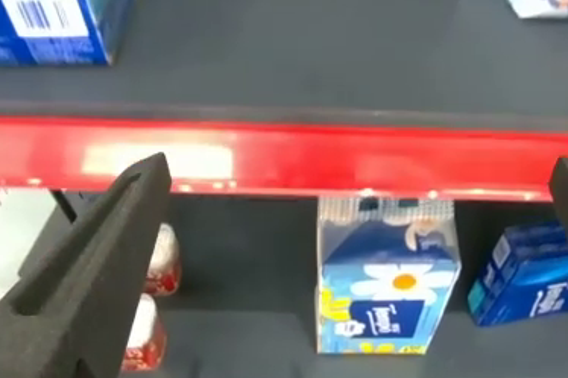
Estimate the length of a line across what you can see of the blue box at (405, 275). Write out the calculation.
Physical size ≈ 13.7 cm
Edges: (319, 275), (457, 275)
Size in pixels = 457 - 319 = 138 px
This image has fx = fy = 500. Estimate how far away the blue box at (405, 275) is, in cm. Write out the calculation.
Depth = focal length × physical size / size in pixels = 500 × 13.7 / 138 = 49.6 cm
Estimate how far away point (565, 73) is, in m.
0.320
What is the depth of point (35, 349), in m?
0.070
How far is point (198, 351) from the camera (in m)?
0.630
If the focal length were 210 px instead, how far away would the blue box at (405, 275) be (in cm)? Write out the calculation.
Depth = focal length × physical size / size in pixels = 210 × 13.7 / 138 = 20.8 cm
